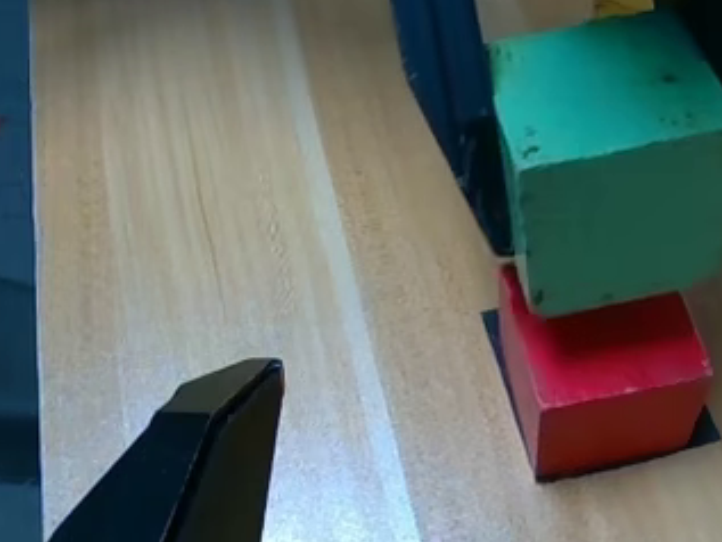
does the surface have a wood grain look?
yes, it's a light surface with visible wood grain.
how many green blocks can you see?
there is one green block.
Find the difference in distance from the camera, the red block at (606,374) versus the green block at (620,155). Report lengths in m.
0.037 metres.
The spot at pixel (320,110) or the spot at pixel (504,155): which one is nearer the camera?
The spot at pixel (504,155).
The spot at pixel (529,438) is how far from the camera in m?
0.212 metres.
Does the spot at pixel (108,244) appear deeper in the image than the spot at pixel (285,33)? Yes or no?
No.
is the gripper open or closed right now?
it's open
